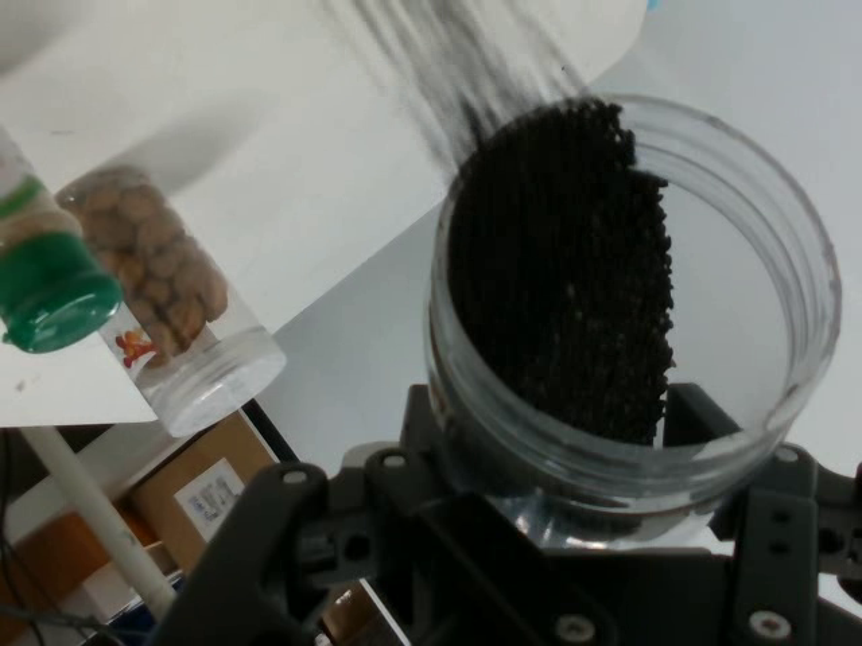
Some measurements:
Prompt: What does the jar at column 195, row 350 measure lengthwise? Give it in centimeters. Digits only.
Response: 13.1

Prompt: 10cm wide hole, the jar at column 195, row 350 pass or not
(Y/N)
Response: Y

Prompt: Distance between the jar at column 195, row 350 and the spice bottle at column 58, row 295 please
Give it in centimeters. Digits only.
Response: 12.1

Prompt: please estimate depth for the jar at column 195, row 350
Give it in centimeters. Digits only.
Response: 36.8

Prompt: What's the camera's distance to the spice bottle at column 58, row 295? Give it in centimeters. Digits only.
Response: 24.9

